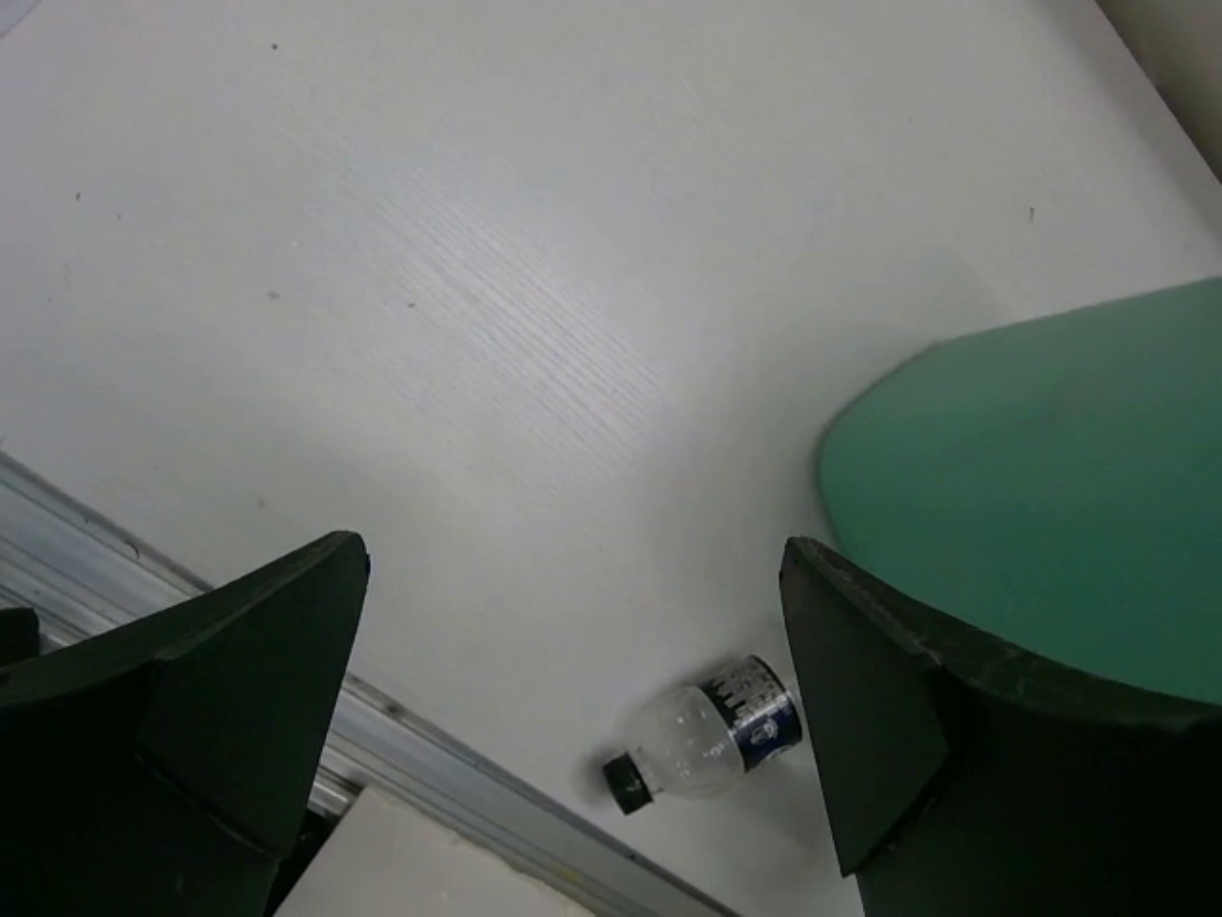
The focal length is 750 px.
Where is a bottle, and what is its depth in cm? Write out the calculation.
Location: (707, 734)
Opposite edges: (679, 690), (724, 789)
Size in the image = √((724 - 679)² + (789 - 690)²) = 109 px
Real size ≈ 5.8 cm
Distance from the camera = focal length × real size / size in the image = 750 × 5.8 / 109 = 39.9 cm
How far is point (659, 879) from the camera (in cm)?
46.2
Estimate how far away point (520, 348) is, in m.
0.420
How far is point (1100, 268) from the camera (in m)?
0.568
